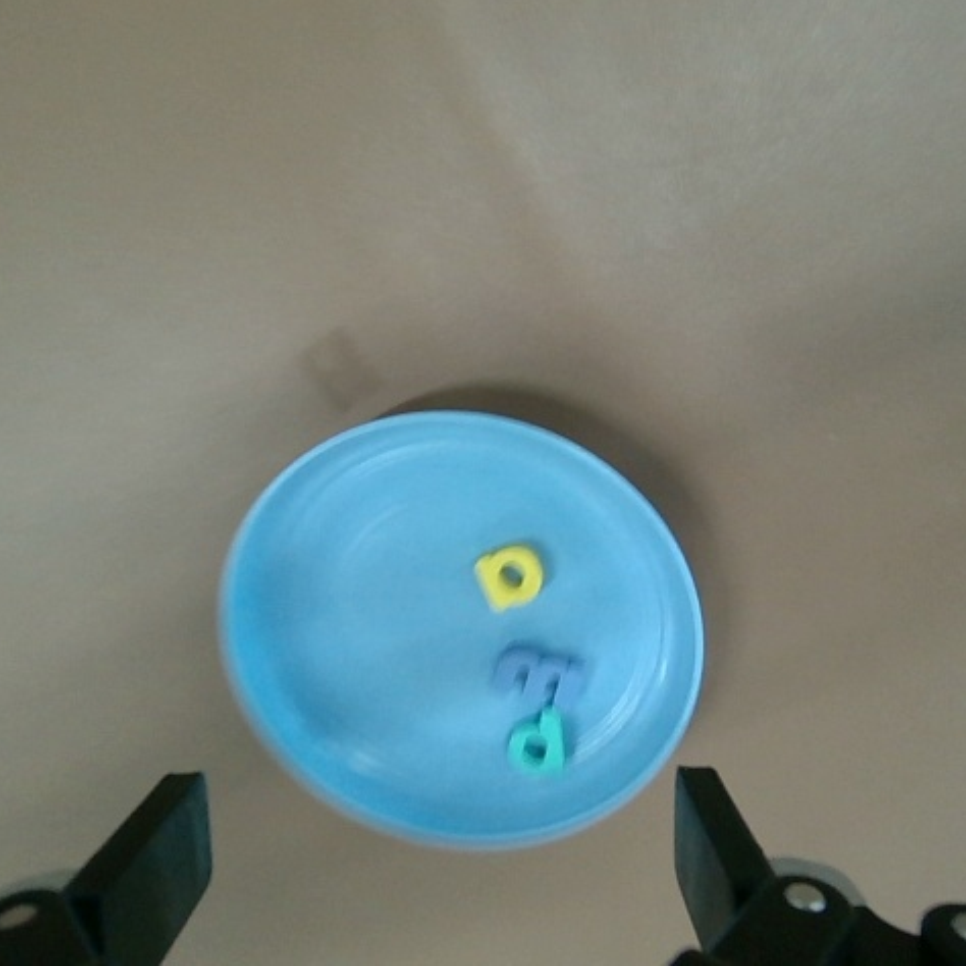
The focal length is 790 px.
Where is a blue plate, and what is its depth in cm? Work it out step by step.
Position in the image: (392, 689)
Opposite edges: (223, 629), (702, 629)
Size in pixels = 702 - 223 = 479 px
Physical size: about 19.6 cm
Depth = focal length * physical size / size in pixels = 790 * 19.6 / 479 = 32.3 cm
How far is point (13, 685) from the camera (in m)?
0.383
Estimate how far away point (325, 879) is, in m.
0.400
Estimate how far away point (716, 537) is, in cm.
32.0
